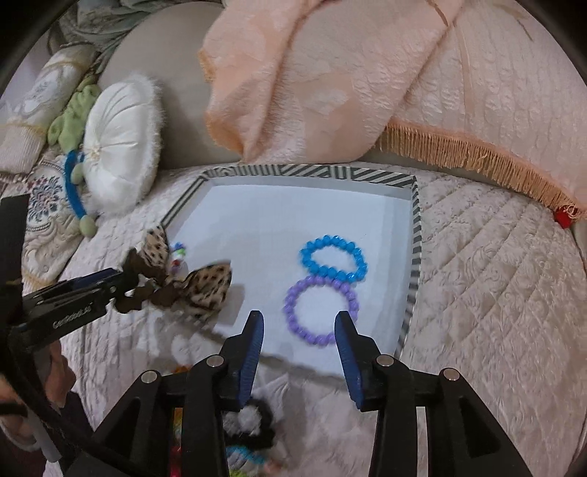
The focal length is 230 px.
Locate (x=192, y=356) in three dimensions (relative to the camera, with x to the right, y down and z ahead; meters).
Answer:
(-0.106, 0.099, 0.202)

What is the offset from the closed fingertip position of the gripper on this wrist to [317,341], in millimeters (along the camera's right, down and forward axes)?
(17, 33, 54)

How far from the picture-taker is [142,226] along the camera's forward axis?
15.02 inches

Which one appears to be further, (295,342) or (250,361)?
(295,342)

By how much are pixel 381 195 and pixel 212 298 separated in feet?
0.77

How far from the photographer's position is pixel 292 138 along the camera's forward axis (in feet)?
1.09

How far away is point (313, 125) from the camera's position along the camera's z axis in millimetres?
297

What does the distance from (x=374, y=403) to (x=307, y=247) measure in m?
0.19

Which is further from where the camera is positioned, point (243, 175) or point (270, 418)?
point (243, 175)

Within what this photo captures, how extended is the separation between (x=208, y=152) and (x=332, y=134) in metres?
0.33

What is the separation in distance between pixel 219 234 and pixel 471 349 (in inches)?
12.59

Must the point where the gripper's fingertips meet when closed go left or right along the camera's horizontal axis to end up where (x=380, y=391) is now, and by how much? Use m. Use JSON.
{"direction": "right", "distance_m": 0.028}

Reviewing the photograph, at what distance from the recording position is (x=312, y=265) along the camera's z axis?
22.3cm

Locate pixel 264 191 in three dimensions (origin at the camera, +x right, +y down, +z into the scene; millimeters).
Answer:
(-46, -102, 324)

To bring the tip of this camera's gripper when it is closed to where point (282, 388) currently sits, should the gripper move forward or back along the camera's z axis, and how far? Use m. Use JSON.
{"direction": "forward", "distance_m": 0.040}

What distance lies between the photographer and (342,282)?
0.684ft

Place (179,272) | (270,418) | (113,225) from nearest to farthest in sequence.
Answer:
(270,418), (179,272), (113,225)

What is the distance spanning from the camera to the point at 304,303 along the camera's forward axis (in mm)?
209

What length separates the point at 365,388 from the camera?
6.6cm

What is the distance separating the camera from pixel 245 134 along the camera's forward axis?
0.36 m

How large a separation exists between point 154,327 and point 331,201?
0.28 metres

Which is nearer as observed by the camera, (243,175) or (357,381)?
(357,381)

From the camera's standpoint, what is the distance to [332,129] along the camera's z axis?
0.28 meters

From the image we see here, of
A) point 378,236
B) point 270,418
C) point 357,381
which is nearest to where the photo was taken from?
point 357,381

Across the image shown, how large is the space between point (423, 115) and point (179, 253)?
0.38 meters

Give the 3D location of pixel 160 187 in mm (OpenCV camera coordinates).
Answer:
(-330, -179, 466)

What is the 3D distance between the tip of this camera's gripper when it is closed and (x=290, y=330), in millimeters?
73
